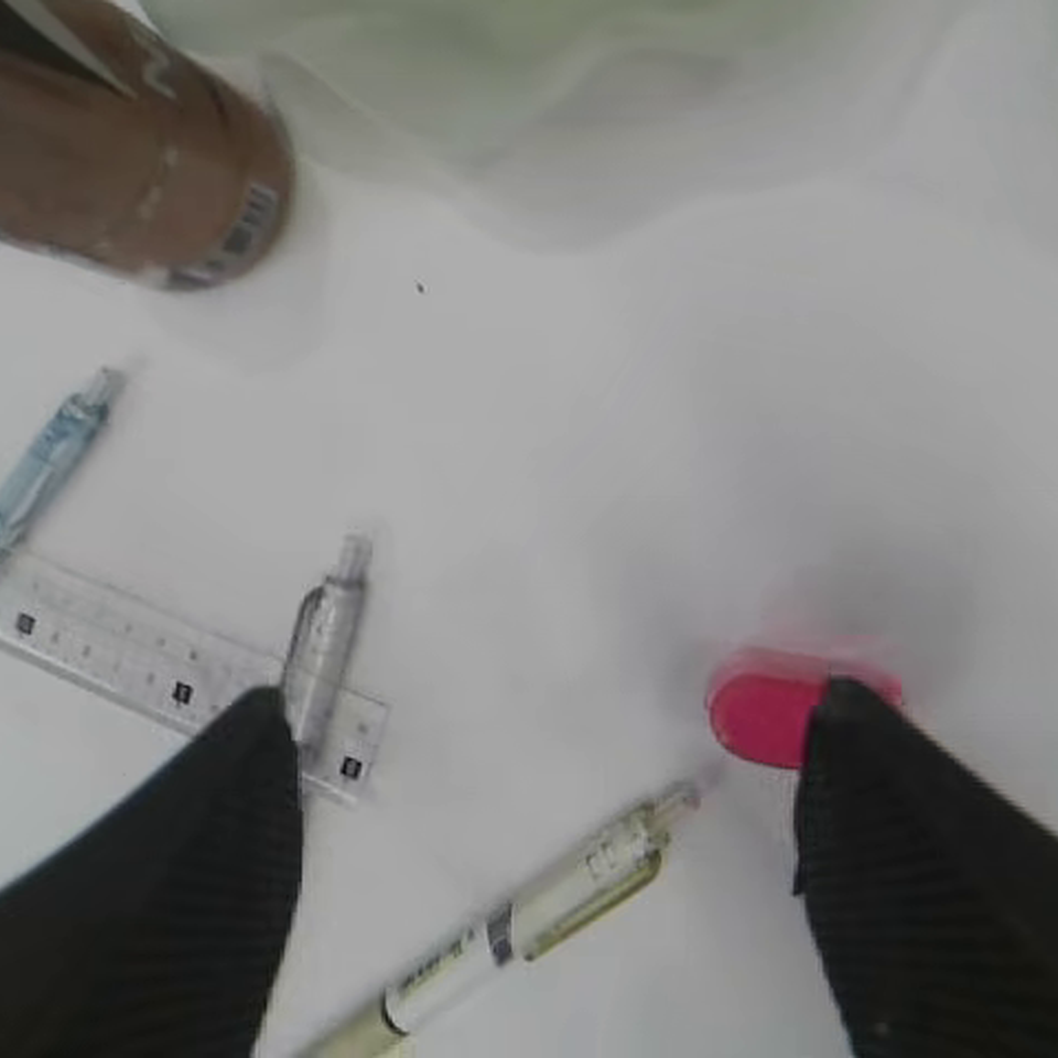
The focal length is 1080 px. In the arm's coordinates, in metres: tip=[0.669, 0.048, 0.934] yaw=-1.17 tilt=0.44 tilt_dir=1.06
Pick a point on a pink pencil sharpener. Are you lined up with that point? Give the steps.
Pink pencil sharpener: at (768, 713)
Where the gripper would land: (697, 541)
Gap right in the image ≈ 0.019 m
Gap up in the image ≈ -0.030 m
Image right, in the arm's axes = (cos(yaw), sin(yaw)) = (cos(-1.17), sin(-1.17)) = (0.390, -0.921)
Image up, in the arm's axes = (-sin(yaw), cos(yaw)) = (0.921, 0.390)
Move = gap right × image right + gap up × image up = 0.019 × (0.390, -0.921) + (-0.030) × (0.921, 0.390) = (-0.020, -0.029) m
Goal = tip + move = (0.669, 0.048) + (-0.020, -0.029) = (0.649, 0.019) m
Length of the move = √((-0.020)² + (-0.029)²) = 0.035 m
Lined up (within 0.02 m)? 0.035 ≥ 0.02, so no
